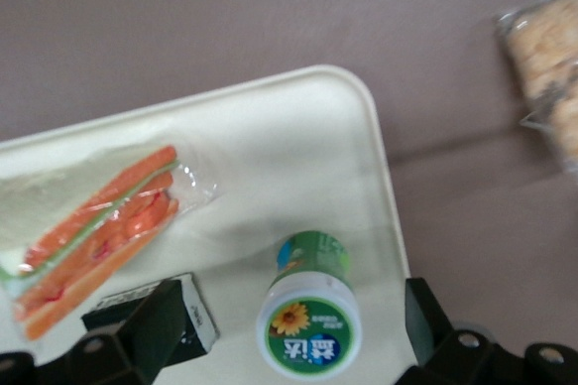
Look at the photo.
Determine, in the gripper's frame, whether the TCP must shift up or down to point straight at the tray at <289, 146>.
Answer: up
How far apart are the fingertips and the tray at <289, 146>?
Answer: 0.120 metres
